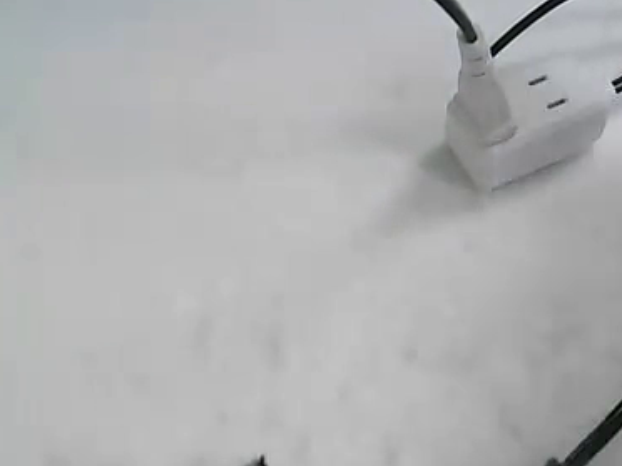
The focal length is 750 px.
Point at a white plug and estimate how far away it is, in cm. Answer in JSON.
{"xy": [517, 121], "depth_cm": 24.6}
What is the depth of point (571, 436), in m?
0.217
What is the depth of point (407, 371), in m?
0.233
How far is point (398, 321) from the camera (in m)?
0.242
